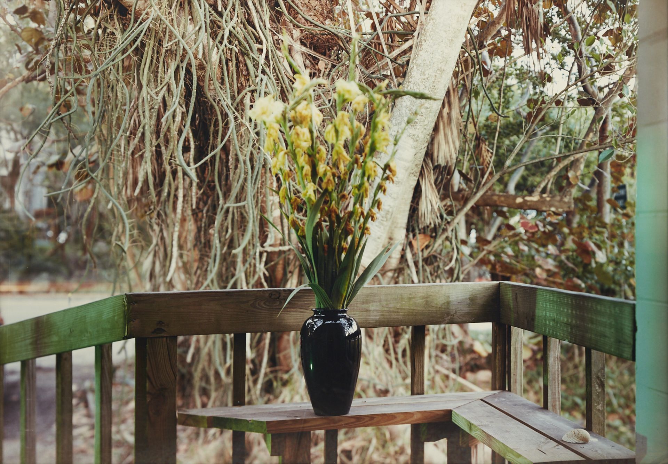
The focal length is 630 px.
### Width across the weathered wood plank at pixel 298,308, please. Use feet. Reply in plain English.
It measures about 0.4 feet.

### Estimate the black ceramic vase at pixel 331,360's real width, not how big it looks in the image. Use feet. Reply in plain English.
About 0.5 feet.

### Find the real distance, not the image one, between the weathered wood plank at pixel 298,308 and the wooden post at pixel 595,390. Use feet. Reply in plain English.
Close to 2.9 feet.

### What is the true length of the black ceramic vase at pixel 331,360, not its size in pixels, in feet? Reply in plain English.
I'd say 0.9 feet.

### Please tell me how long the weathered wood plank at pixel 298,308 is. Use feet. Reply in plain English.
It's 3.7 feet long.

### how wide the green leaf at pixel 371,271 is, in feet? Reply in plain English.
0.1 feet or so.

